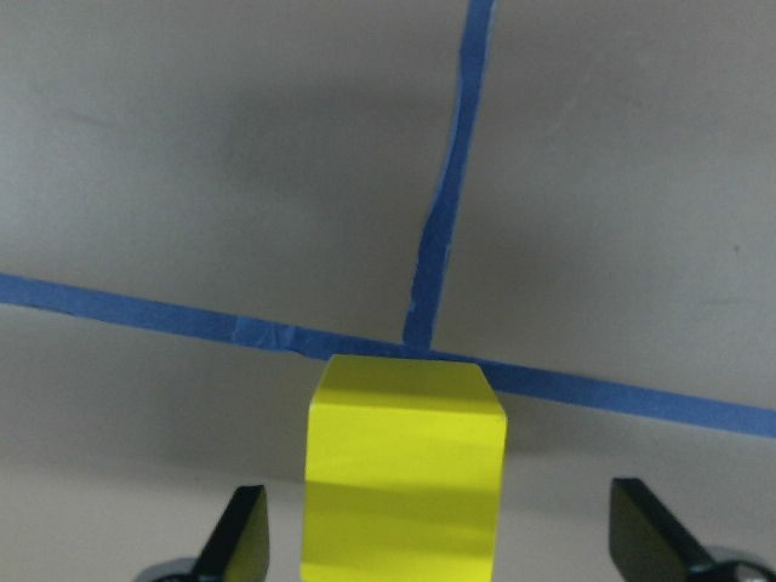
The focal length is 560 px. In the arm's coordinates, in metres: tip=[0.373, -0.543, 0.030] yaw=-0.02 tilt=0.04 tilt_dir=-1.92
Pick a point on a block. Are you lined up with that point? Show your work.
Block: at (406, 474)
Where the gripper would land: (434, 494)
Error right in the image ≈ -0.007 m
Error up in the image ≈ 0.013 m
Image right, in the arm's axes = (cos(yaw), sin(yaw)) = (cos(-0.02), sin(-0.02)) = (1.000, -0.020)
Image up, in the arm's axes = (-sin(yaw), cos(yaw)) = (0.020, 1.000)
Move = error right × image right + error up × image up = -0.007 × (1.000, -0.020) + 0.013 × (0.020, 1.000) = (-0.007, 0.013) m
New position = tip + move = (0.373, -0.543) + (-0.007, 0.013) = (0.366, -0.530) m
Distance to move = √((-0.007)² + 0.013²) = 0.015 m
Lined up (within 0.02 m)? 0.015 < 0.02, so yes
